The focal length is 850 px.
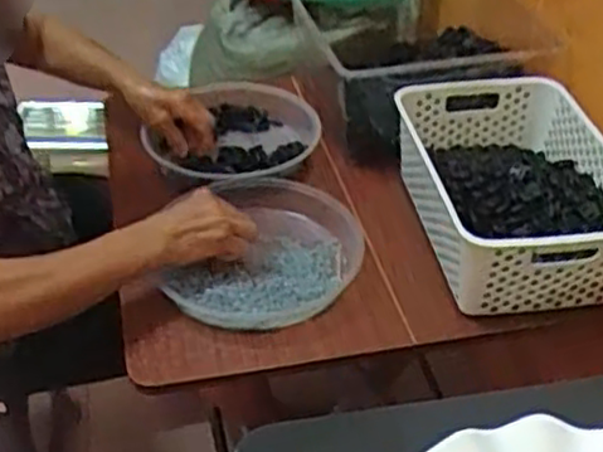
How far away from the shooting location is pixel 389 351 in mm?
867

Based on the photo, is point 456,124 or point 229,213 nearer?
point 229,213

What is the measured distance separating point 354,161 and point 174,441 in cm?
60.3

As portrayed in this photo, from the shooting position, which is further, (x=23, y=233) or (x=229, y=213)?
(x=23, y=233)

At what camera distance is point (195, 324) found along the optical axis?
87.5 cm

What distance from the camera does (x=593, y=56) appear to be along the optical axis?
1.064 meters

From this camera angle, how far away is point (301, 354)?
2.806 feet

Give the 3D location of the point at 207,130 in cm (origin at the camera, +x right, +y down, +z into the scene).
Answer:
(-12.4, -12.6, 111.0)

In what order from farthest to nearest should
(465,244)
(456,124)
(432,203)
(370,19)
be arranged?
1. (370,19)
2. (456,124)
3. (432,203)
4. (465,244)

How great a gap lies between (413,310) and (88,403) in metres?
0.680

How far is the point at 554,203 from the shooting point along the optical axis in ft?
3.071

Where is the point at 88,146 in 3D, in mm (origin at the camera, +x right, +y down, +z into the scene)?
(-464, -173, 1832)

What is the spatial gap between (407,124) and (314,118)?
181 mm

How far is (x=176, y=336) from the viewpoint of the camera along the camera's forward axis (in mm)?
861

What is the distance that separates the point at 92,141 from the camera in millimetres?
1808

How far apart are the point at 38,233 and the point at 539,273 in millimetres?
598

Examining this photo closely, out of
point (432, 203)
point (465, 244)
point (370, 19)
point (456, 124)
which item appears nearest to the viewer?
point (465, 244)

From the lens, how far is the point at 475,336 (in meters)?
0.884

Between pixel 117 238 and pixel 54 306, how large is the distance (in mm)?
96

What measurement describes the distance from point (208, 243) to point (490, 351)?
12.53 inches

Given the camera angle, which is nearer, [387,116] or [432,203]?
[432,203]

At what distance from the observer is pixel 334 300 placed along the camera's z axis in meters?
0.889

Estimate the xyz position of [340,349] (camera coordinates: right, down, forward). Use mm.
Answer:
(39, 125, 853)
